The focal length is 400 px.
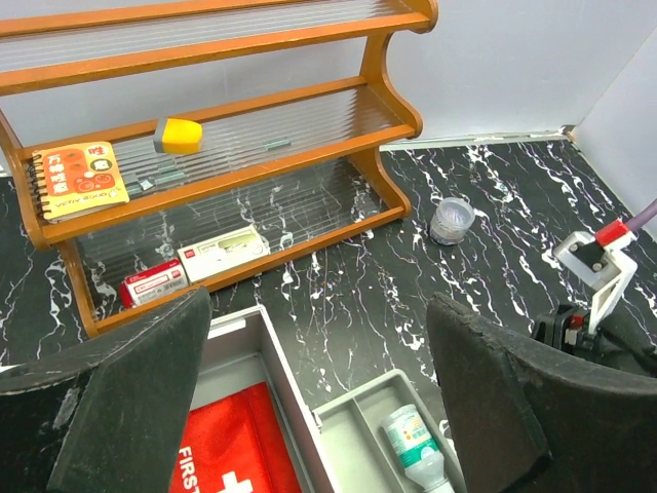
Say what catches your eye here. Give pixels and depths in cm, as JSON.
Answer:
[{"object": "tray", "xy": [354, 426], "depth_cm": 47.0}, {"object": "notebook", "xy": [77, 180], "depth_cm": 42.3}]

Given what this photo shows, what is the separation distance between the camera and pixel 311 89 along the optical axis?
0.588m

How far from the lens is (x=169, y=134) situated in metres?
0.470

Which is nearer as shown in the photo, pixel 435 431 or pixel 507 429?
pixel 507 429

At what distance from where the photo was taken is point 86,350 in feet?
0.289

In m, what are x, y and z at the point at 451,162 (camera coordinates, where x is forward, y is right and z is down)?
(0.779, 0.253, -0.168)

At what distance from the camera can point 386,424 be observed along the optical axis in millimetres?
449

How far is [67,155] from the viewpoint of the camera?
0.442 metres

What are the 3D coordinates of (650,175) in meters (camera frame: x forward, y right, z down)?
(0.771, 0.640, -0.144)

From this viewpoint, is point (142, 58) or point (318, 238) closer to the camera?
point (142, 58)

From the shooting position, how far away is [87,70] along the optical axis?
33.4 centimetres

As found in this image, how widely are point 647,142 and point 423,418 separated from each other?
725mm

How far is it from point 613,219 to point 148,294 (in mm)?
809

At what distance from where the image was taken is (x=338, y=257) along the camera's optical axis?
0.613 meters

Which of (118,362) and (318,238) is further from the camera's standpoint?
(318,238)

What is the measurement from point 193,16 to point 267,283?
33.5 cm

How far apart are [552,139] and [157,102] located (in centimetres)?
80.0

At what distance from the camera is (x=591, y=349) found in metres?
0.258
